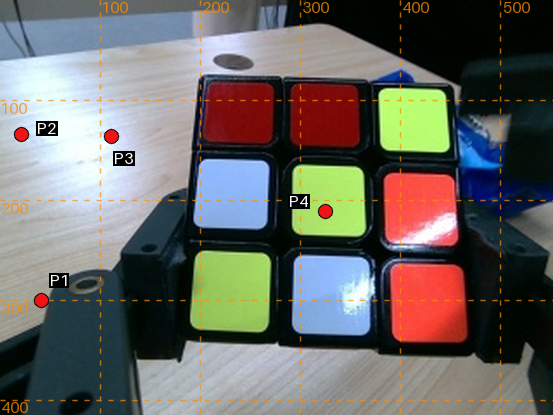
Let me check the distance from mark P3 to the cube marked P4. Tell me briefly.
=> ~27.2 centimeters
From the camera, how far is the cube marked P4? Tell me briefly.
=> About 8.6 centimeters.
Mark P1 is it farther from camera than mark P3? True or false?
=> false
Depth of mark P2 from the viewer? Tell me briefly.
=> Depth: 29.2 centimeters.
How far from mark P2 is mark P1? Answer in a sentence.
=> The distance is about 16.6 centimeters.
